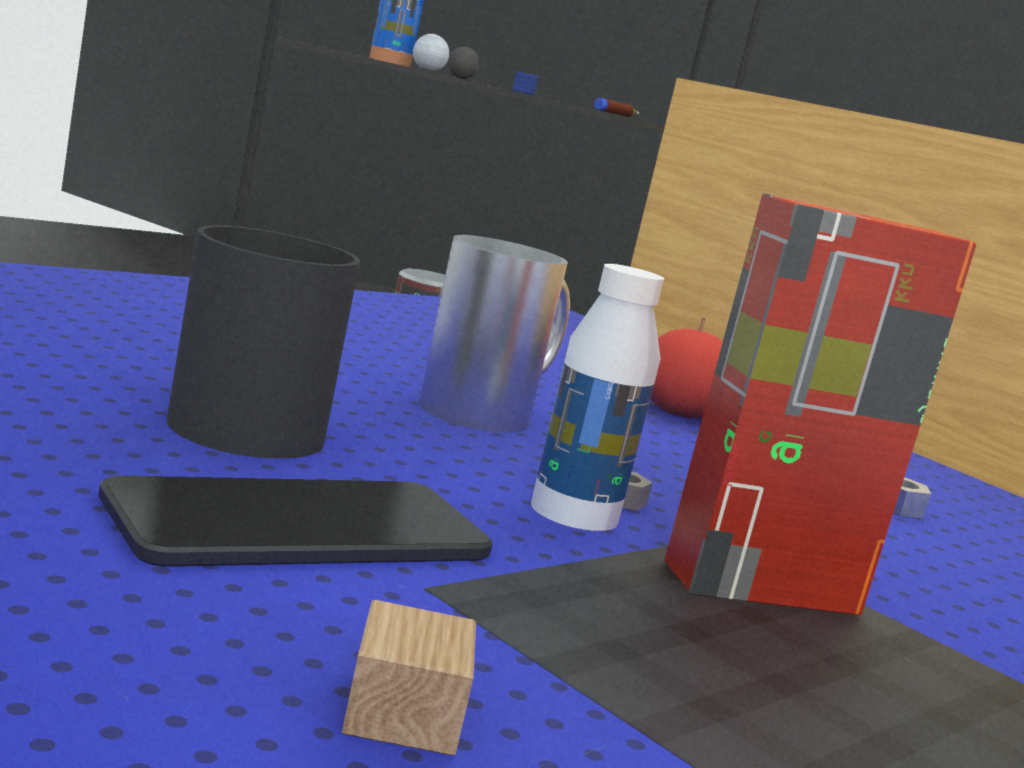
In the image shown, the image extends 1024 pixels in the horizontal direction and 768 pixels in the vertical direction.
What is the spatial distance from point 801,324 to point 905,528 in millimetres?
265

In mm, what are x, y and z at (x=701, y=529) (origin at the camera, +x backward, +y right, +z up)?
(-563, 86, -66)

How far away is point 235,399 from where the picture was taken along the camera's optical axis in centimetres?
60.5

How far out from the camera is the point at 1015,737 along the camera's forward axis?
492mm

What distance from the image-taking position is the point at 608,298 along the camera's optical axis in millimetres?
606

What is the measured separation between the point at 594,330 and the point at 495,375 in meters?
0.150

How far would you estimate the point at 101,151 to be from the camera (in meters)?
5.333

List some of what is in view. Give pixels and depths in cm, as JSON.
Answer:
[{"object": "box", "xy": [815, 406], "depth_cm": 55.0}]

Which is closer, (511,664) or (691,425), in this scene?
(511,664)

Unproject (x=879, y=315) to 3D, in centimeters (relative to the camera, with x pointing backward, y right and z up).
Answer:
(-54.5, 16.1, 3.0)

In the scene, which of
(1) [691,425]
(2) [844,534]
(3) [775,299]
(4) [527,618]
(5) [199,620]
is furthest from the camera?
(1) [691,425]

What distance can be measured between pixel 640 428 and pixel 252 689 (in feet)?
0.906

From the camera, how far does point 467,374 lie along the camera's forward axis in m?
0.745

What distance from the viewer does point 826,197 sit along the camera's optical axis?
1.144 meters

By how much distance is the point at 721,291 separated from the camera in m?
1.236

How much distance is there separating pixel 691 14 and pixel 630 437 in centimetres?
349.8

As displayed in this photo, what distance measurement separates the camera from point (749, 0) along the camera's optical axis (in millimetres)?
3768

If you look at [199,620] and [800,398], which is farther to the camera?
[800,398]
